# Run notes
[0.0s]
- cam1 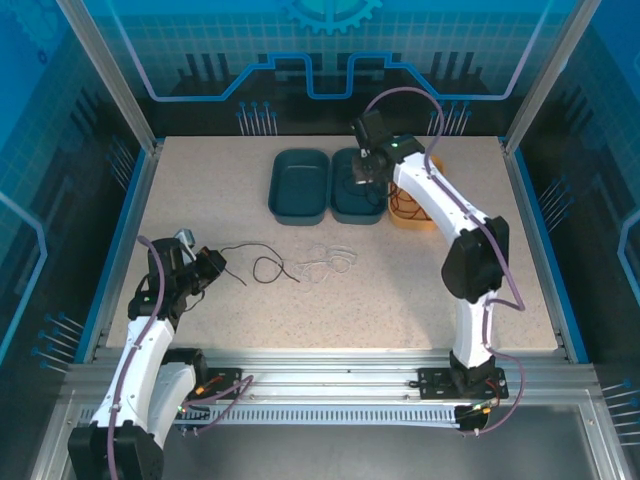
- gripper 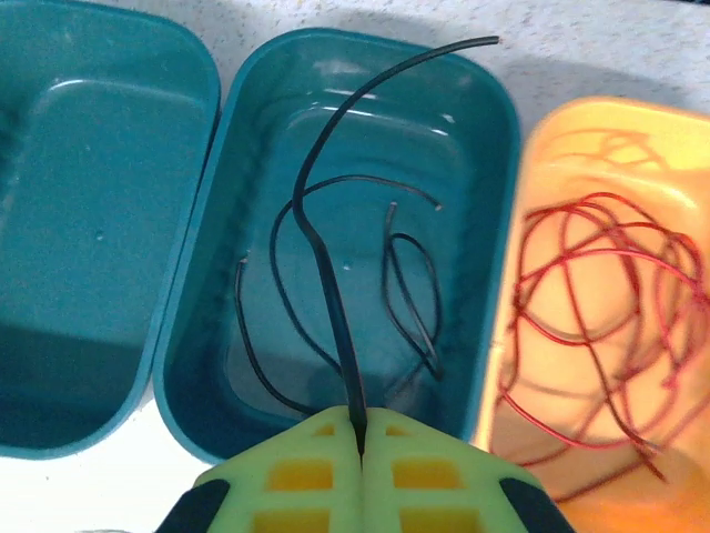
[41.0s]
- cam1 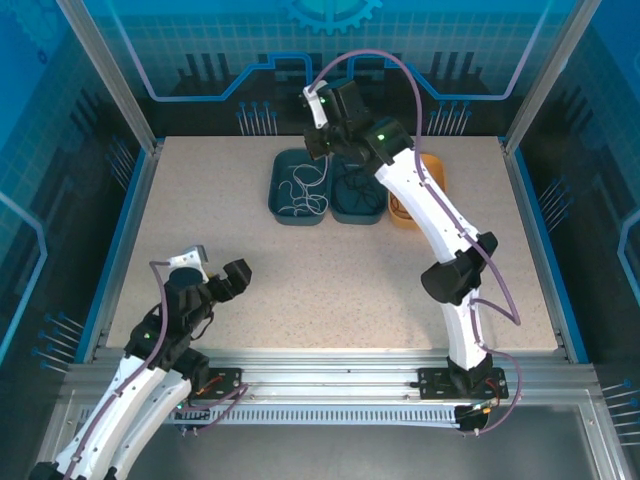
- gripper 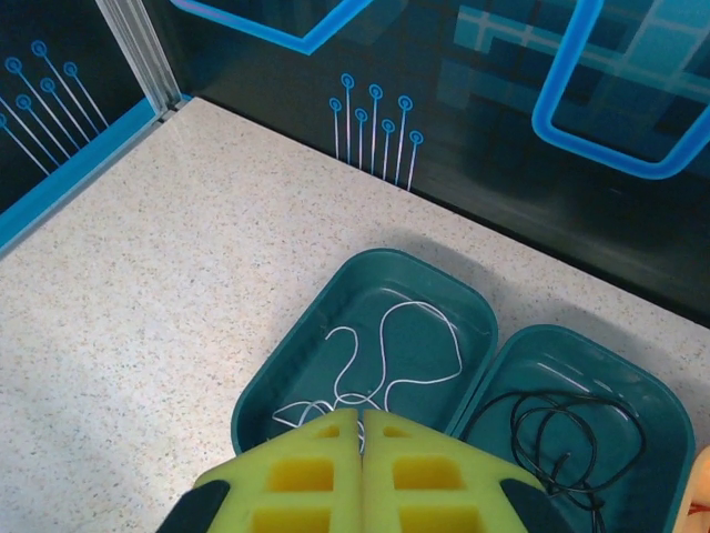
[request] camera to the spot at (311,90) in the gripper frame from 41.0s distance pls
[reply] Estimated at 528 mm.
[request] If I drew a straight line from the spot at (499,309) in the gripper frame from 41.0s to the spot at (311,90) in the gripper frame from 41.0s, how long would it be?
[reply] 342 mm
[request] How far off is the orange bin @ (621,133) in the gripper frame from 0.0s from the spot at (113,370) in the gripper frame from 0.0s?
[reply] ~350 mm
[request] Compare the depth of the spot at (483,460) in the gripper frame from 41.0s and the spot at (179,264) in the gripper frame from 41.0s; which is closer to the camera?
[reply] The spot at (483,460) in the gripper frame from 41.0s, by the look of it.
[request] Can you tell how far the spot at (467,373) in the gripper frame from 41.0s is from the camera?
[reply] Approximately 421 mm.
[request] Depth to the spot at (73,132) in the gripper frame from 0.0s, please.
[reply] Somewhere near 297 mm.
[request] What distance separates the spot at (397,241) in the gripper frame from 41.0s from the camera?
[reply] 525 mm.
